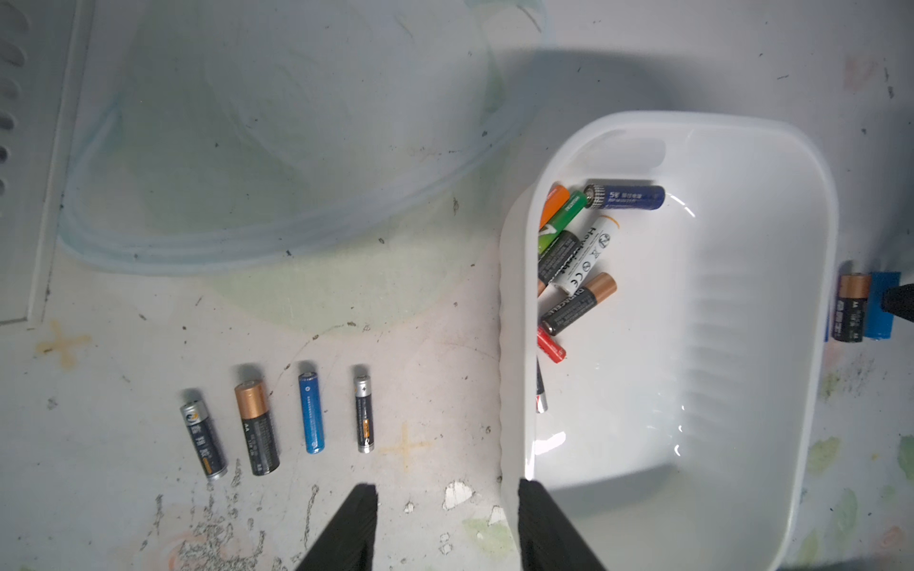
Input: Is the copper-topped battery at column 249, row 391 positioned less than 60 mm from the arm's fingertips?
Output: No.
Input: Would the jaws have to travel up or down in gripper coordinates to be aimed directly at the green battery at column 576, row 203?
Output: Up.
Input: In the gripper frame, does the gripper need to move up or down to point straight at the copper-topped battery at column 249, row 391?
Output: Down.
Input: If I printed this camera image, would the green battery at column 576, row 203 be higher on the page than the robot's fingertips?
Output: Yes.
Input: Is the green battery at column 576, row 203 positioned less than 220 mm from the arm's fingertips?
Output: Yes.
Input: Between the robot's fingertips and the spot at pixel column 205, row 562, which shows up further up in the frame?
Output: The robot's fingertips.
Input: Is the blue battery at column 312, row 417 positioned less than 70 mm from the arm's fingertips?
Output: No.
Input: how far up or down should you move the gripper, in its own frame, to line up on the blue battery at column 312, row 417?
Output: 49 mm down.
